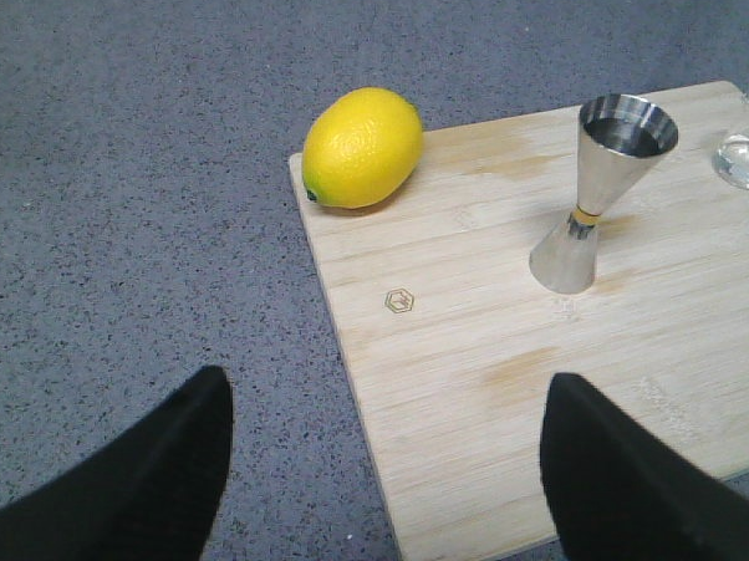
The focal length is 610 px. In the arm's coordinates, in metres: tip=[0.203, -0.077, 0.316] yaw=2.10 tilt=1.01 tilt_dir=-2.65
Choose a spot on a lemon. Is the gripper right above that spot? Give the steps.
Lemon: at (362, 147)
Going straight down, the gripper lands: below the image
Gap right in the image ≈ -0.006 m
Gap up in the image ≈ 0.216 m
Image right, in the arm's axes = (cos(yaw), sin(yaw)) = (cos(2.10), sin(2.10)) = (-0.505, 0.863)
Image up, in the arm's axes = (-sin(yaw), cos(yaw)) = (-0.863, -0.505)
Move = gap right · image right + gap up · image up = -0.006 · (-0.505, 0.863) + 0.216 · (-0.863, -0.505) = (-0.183, -0.114) m
New position = tip + move = (0.203, -0.077) + (-0.183, -0.114) = (0.020, -0.191) m
Length of the move = √((-0.183)² + (-0.114)²) = 0.216 m
Lined up (within 0.02 m)? 0.216 ≥ 0.02, so no
